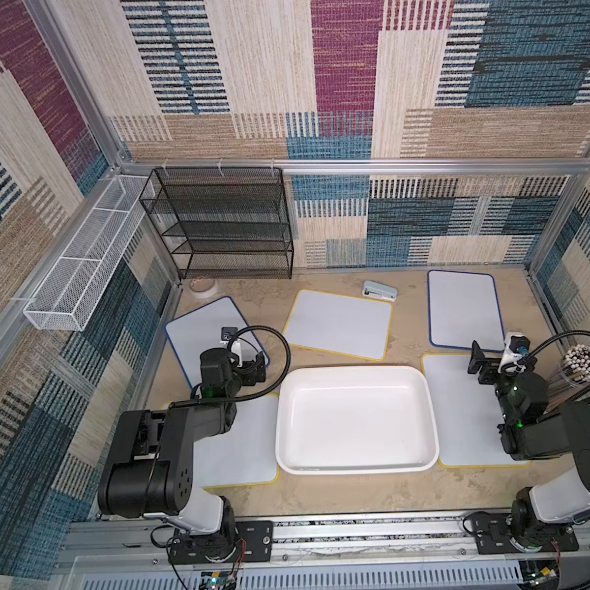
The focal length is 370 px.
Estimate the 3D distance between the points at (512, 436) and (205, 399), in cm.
60.7
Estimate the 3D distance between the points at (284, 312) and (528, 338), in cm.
67.3
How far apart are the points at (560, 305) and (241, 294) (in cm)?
98.5
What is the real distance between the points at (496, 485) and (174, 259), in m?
1.11
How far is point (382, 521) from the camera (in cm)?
78.8
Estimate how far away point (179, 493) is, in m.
0.46
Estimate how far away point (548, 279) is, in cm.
119.8
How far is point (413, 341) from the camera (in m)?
1.06
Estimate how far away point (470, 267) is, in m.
1.28
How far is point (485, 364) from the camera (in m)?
0.83
